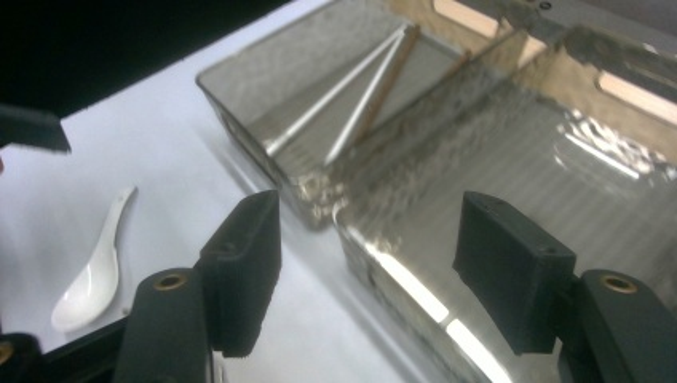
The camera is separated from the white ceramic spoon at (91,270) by 28.6 cm.
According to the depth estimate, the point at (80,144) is 37.2 cm from the camera.
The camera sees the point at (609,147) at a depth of 29.7 cm.
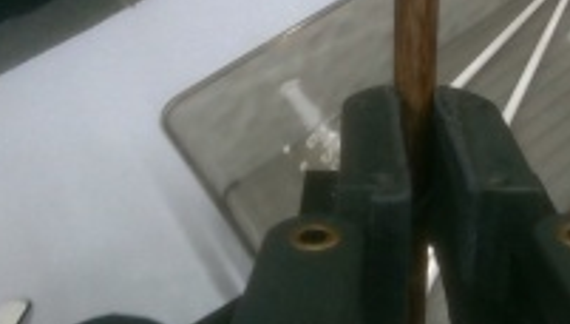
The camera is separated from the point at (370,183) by 7.5 cm.
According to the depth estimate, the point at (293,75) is 29.3 cm from the camera.
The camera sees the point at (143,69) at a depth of 38.1 cm.
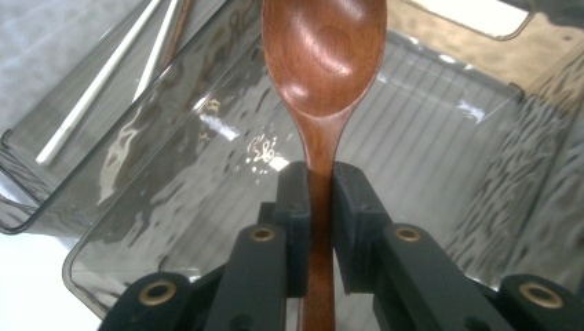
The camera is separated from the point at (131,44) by 26.4 cm.
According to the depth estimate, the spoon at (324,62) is 8.1 cm from the camera.
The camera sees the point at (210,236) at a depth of 20.5 cm.
